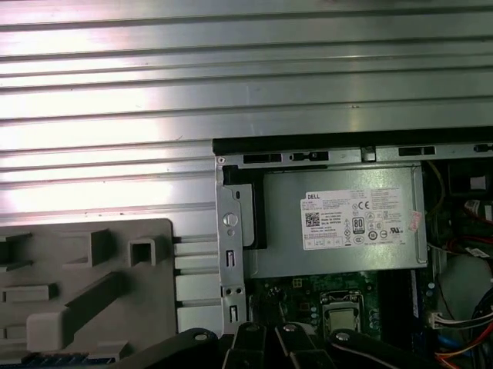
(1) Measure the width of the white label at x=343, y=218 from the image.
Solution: About 4.1cm
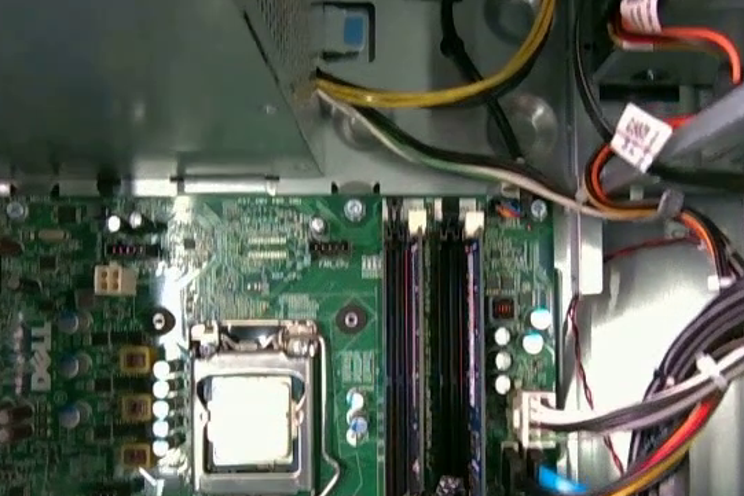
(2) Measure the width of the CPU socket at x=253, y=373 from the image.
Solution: About 4.4cm
